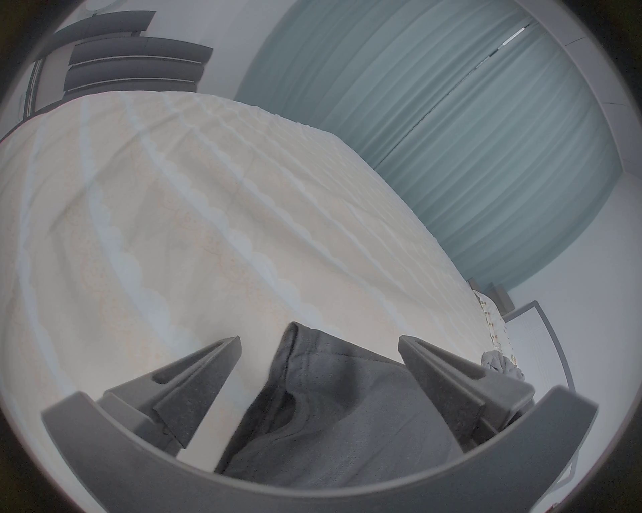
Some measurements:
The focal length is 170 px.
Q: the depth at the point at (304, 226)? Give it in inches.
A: 8.0
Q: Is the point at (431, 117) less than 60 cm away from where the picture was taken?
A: no
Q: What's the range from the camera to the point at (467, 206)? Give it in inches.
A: 40.9
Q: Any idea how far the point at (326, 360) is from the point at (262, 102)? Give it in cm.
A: 208.8
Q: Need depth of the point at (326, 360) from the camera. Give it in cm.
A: 11.9
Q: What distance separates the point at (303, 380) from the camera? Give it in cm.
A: 10.2
